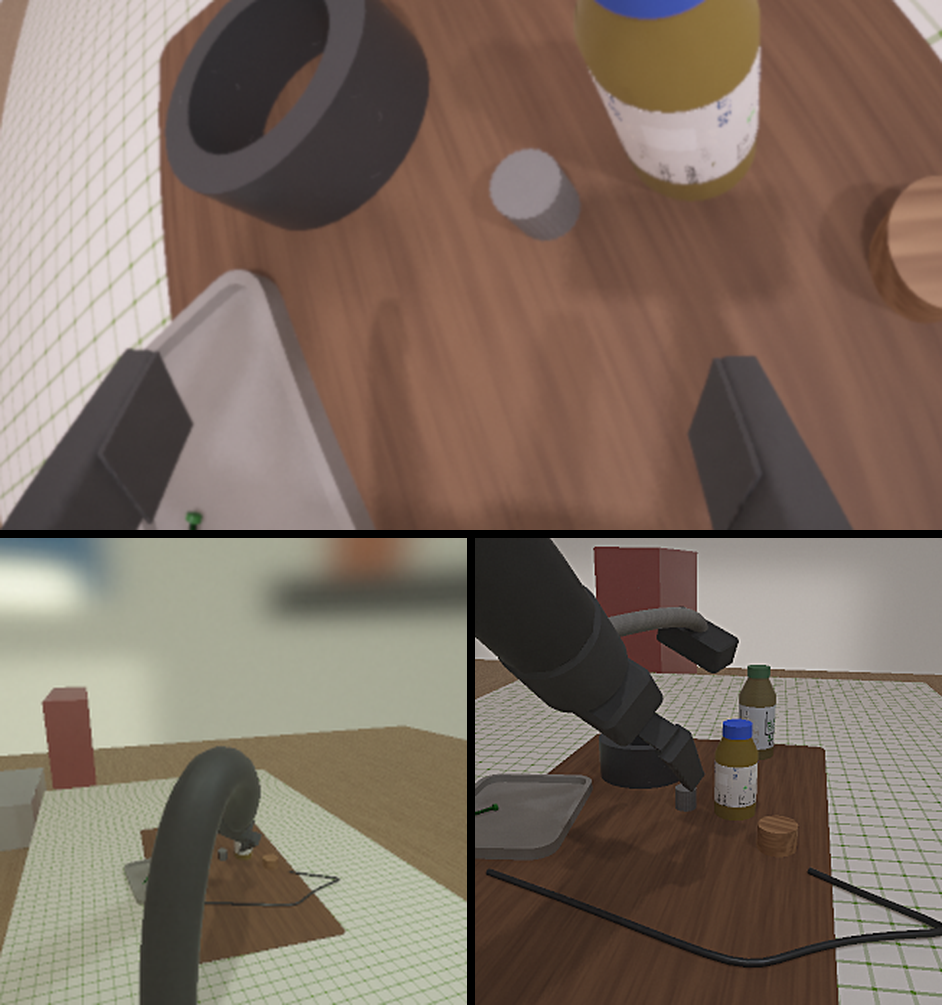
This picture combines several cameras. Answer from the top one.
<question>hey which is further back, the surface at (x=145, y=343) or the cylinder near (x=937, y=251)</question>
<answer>surface at (x=145, y=343)</answer>
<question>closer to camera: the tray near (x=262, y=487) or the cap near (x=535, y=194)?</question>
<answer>cap</answer>
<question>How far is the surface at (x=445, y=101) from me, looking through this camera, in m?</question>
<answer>0.224</answer>
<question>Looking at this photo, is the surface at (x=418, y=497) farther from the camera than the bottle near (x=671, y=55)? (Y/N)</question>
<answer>Y</answer>
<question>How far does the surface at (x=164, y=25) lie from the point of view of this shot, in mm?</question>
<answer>351</answer>
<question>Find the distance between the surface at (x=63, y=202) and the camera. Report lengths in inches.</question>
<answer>14.1</answer>
